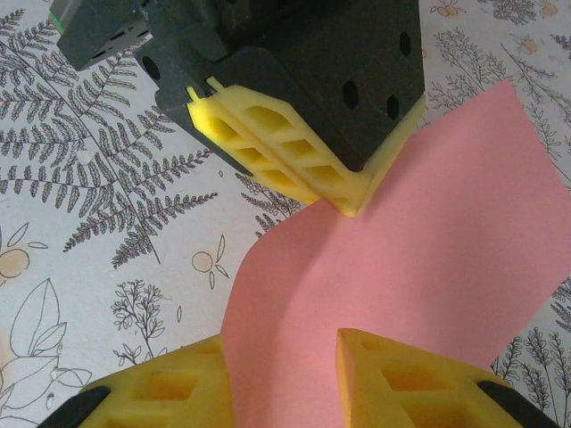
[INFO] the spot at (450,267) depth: 156 mm
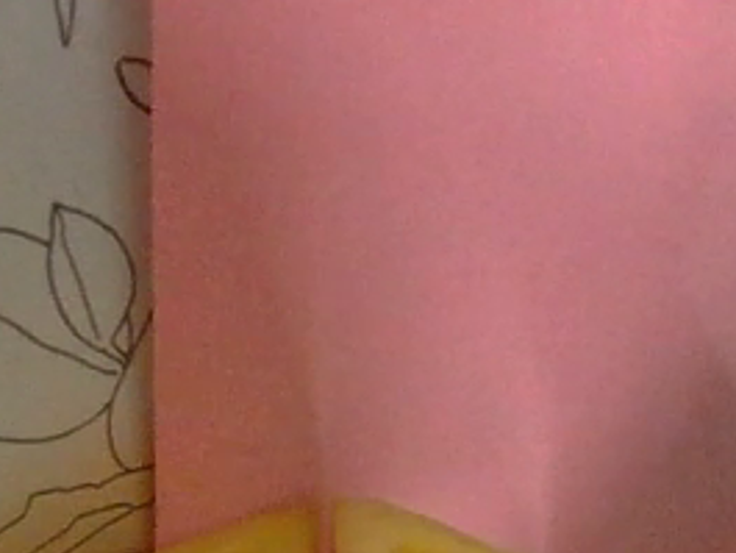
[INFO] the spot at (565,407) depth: 115 mm
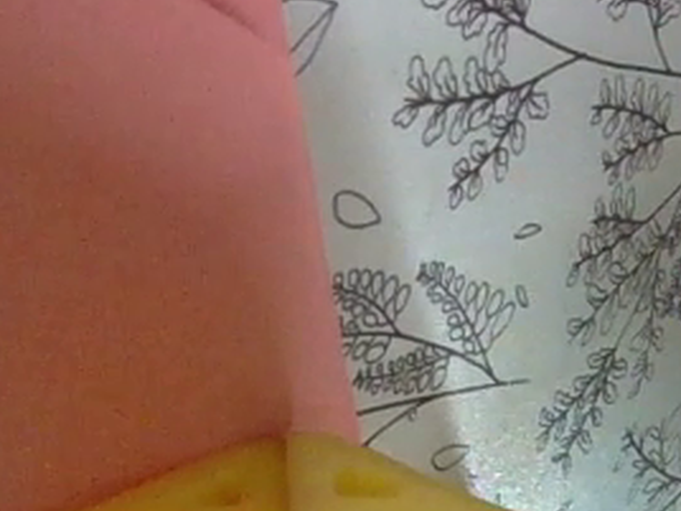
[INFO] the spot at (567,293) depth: 128 mm
